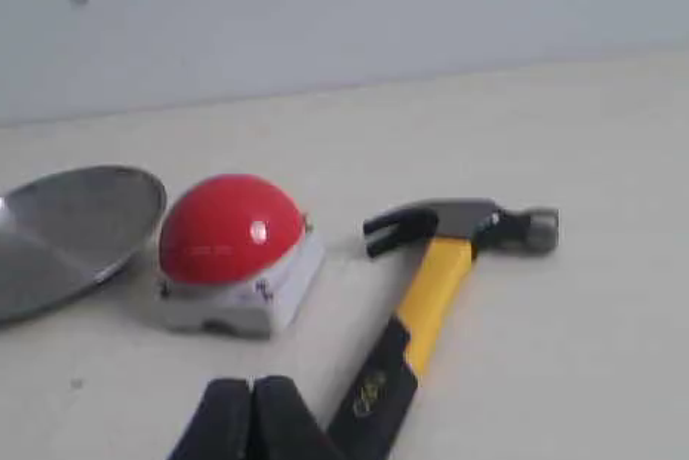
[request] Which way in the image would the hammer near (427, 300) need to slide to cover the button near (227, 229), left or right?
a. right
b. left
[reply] b
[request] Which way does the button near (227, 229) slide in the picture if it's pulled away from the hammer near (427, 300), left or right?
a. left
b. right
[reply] a
